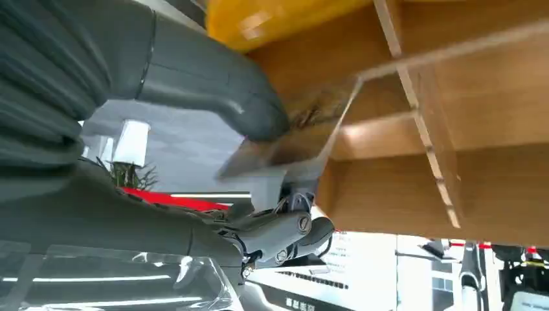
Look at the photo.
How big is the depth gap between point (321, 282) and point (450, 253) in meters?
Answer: Approx. 2.63 m
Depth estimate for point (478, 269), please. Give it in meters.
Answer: Approx. 1.60 m
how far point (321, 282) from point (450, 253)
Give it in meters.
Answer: Approx. 3.27 m
